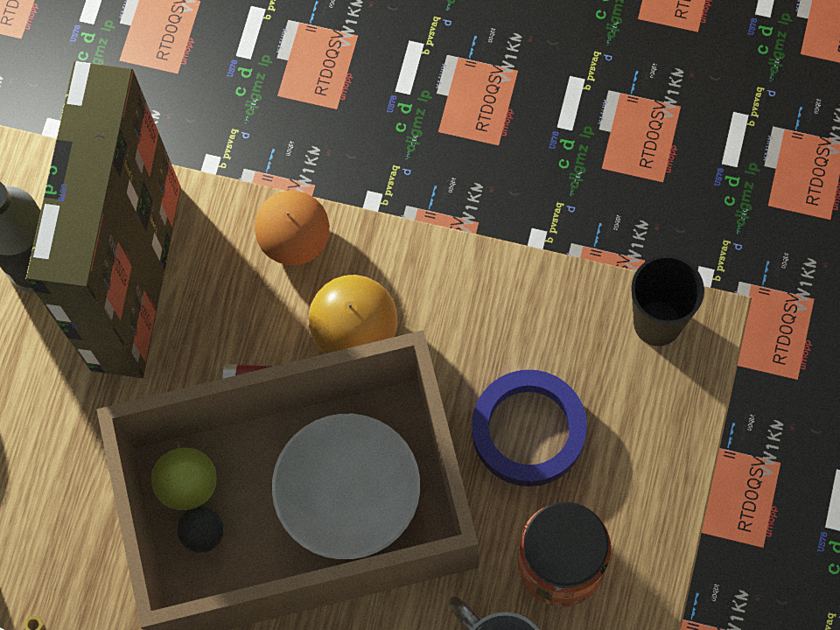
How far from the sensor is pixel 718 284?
8.554 ft

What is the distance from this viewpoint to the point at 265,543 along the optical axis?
72.35 inches

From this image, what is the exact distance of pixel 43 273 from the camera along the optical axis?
162.3cm

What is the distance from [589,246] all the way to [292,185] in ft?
1.337

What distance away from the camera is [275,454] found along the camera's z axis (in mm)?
1862

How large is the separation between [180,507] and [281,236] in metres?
0.271

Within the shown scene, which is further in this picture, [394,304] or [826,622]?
[826,622]

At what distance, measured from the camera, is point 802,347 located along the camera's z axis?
2579 millimetres

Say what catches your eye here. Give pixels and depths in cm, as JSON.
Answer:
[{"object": "jar", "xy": [563, 554], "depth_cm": 172.2}, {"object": "cup", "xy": [665, 297], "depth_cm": 188.3}]

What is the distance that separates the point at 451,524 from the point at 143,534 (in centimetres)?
28.3

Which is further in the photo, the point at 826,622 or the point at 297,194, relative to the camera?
the point at 826,622

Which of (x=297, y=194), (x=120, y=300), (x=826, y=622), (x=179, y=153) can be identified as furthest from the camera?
(x=179, y=153)

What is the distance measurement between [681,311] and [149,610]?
0.573 metres

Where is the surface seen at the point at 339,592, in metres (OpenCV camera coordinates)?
(-0.072, 0.250, 1.776)

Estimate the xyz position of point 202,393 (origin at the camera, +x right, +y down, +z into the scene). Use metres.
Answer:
(-0.194, 0.070, 1.761)

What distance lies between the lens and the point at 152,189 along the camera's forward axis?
5.964 ft

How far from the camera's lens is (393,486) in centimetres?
184.1

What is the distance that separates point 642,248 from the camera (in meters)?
2.625
